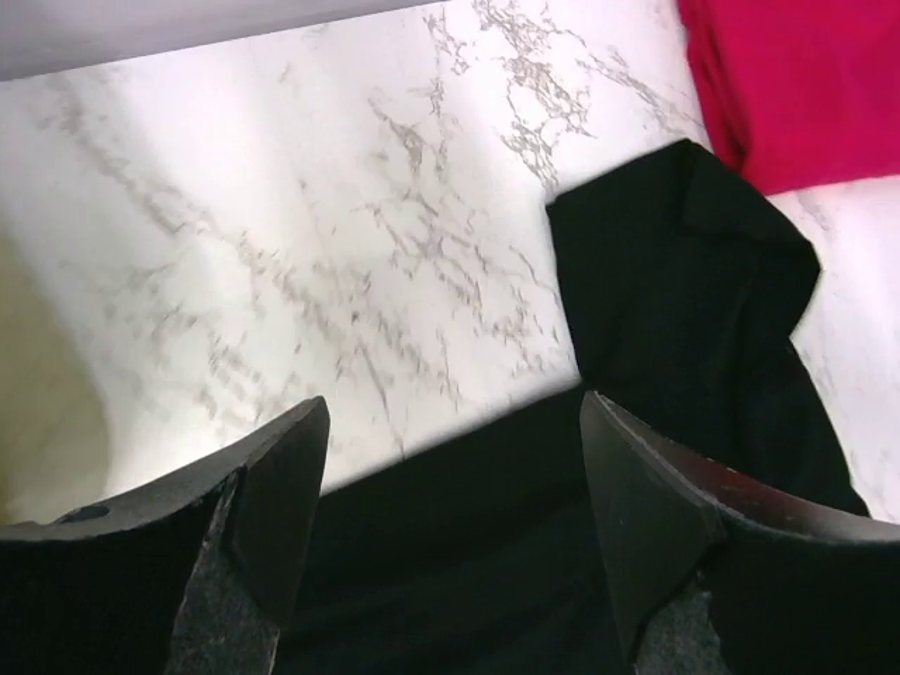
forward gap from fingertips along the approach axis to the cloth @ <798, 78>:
0.303 m.
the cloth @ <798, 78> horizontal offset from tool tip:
Right by 0.241 m.
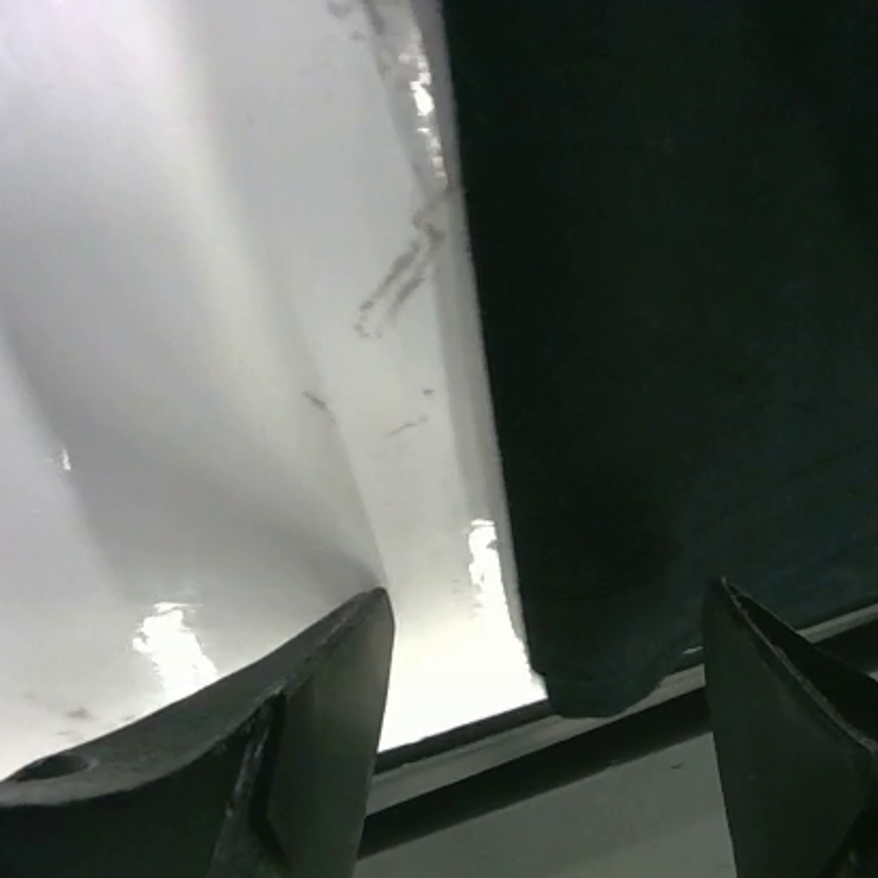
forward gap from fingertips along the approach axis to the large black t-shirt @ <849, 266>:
0.045 m.
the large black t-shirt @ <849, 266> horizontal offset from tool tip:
Right by 0.054 m.
